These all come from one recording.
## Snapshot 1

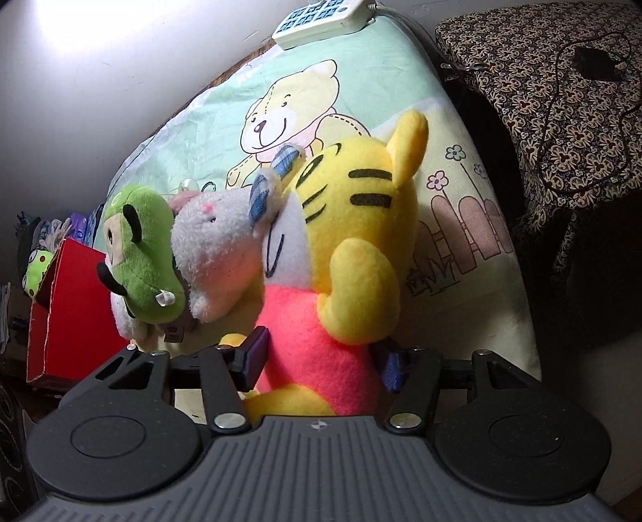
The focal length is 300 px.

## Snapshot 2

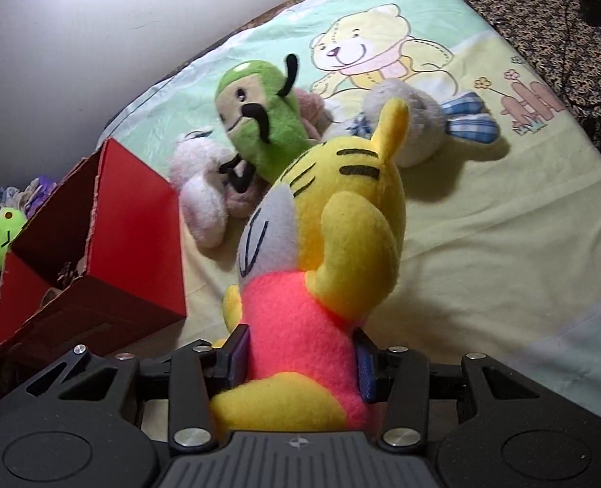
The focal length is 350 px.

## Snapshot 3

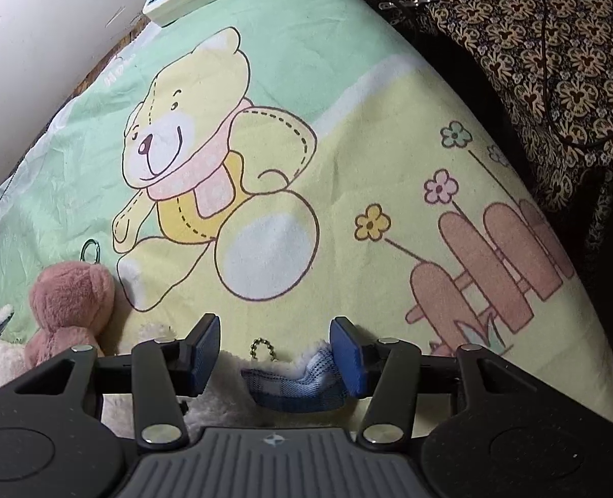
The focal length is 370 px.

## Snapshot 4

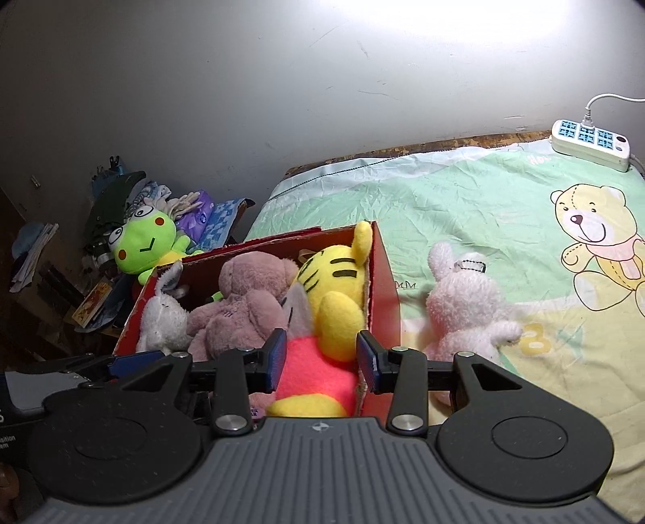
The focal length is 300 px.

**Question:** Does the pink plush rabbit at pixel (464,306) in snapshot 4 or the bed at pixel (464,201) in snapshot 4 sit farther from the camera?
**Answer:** the bed

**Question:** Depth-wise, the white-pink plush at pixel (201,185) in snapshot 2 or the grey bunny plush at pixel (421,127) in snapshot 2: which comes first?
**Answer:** the grey bunny plush

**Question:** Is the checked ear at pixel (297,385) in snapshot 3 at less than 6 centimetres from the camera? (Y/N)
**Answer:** N

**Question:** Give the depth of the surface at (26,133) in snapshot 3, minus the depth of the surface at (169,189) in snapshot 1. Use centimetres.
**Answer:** 8.1 centimetres

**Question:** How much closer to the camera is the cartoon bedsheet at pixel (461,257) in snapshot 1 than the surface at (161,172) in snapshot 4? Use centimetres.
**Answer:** 65.8 centimetres

